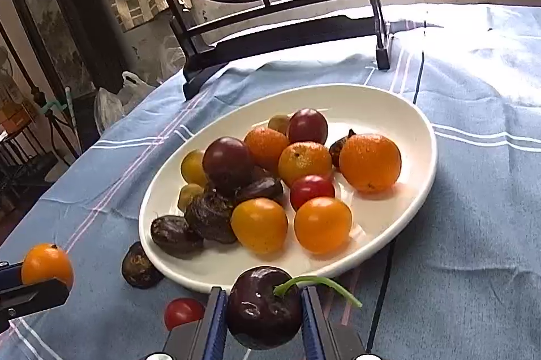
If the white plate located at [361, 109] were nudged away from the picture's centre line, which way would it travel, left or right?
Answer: right
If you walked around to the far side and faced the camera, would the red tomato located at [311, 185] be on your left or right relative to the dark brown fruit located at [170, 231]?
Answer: left
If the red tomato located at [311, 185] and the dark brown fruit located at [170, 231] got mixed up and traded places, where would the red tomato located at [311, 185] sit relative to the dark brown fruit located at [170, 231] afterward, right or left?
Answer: left
